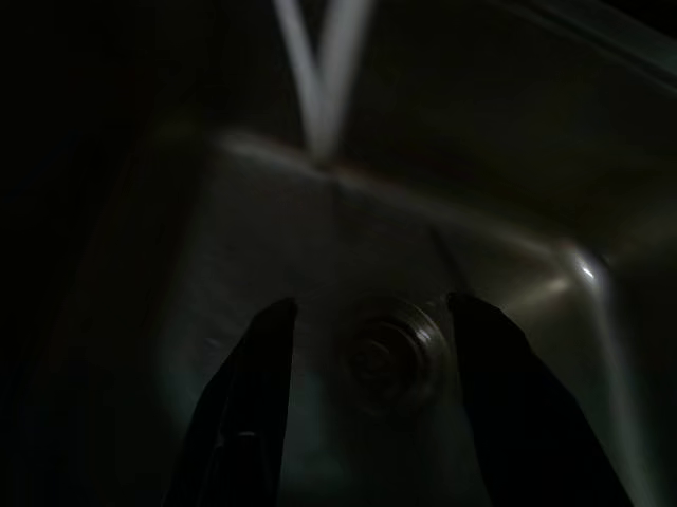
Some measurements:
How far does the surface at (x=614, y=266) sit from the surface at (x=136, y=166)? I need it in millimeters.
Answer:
around 446 millimeters
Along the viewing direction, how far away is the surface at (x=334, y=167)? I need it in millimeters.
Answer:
around 383 millimeters
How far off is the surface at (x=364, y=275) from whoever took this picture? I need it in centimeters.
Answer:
around 37.0 centimeters
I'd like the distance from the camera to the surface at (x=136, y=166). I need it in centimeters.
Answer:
around 31.6 centimeters
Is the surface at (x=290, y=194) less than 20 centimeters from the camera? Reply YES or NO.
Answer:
NO
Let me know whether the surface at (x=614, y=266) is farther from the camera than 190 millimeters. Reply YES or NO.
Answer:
YES
